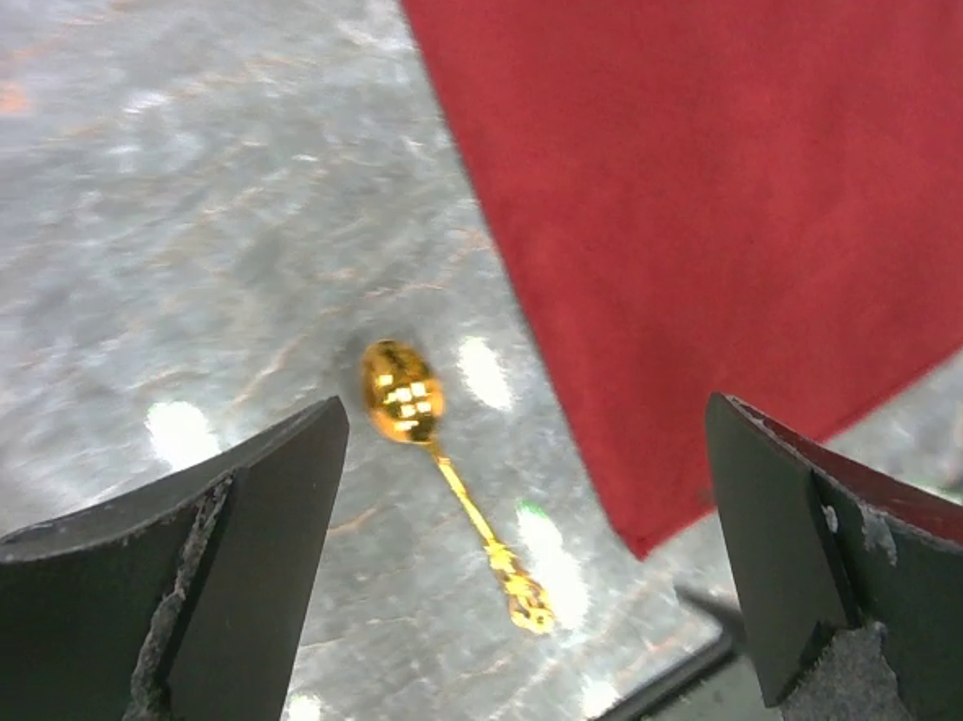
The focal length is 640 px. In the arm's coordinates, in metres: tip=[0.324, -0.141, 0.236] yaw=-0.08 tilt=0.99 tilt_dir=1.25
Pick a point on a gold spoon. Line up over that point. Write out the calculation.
Gold spoon: at (400, 385)
Where the gripper would land: (401, 394)
Gap right in the picture ≈ 0.000 m
Gap up in the picture ≈ 0.005 m
Picture right, in the arm's axes = (cos(yaw), sin(yaw)) = (cos(-0.08), sin(-0.08)) = (0.997, -0.080)
Picture up, in the arm's axes = (-sin(yaw), cos(yaw)) = (0.080, 0.997)
Move = gap right × picture right + gap up × picture up = 0.000 × (0.997, -0.080) + 0.005 × (0.080, 0.997) = (0.000, 0.005) m
Goal = tip + move = (0.324, -0.141) + (0.000, 0.005) = (0.324, -0.136) m
Distance to move = √(0.000² + 0.005²) = 0.005 m
Lined up already (within 0.02 m)? 0.005 < 0.02, so yes
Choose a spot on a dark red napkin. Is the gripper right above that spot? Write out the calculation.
Dark red napkin: at (738, 154)
Where the gripper would land: (401, 394)
Gap right in the picture ≈ 0.239 m
Gap up in the picture ≈ 0.166 m
Picture right, in the arm's axes = (cos(yaw), sin(yaw)) = (cos(-0.08), sin(-0.08)) = (0.997, -0.080)
Picture up, in the arm's axes = (-sin(yaw), cos(yaw)) = (0.080, 0.997)
Move = gap right × picture right + gap up × picture up = 0.239 × (0.997, -0.080) + 0.166 × (0.080, 0.997) = (0.252, 0.146) m
Goal = tip + move = (0.324, -0.141) + (0.252, 0.146) = (0.576, 0.005) m
Distance to move = √(0.252² + 0.146²) = 0.291 m
Lined up (within 0.02 m)? 0.291 ≥ 0.02, so no
